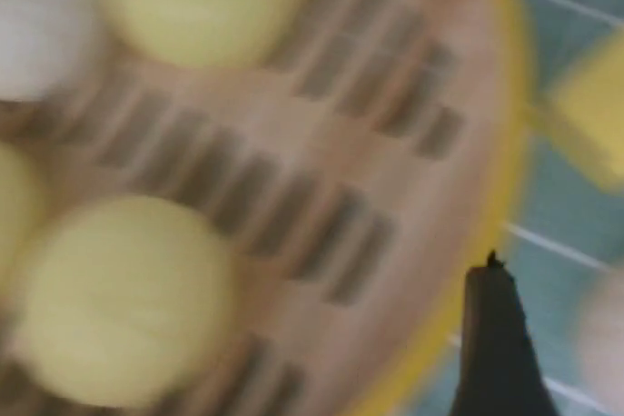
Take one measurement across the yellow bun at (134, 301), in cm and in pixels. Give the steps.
True span ≈ 5.6 cm
Edges: (20, 301), (234, 301)
Span in the image = 234 − 20 = 214 px
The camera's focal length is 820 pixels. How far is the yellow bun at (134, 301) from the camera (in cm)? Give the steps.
Depth = focal length × true span ÷ span in the image = 820 × 5.6 ÷ 214 = 21.5 cm
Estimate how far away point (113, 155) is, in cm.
25.8
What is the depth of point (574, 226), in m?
0.272
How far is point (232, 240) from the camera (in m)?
0.250
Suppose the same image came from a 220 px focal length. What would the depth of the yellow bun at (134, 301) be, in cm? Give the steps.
Depth = focal length × true span ÷ span in the image = 220 × 5.6 ÷ 214 = 5.8 cm
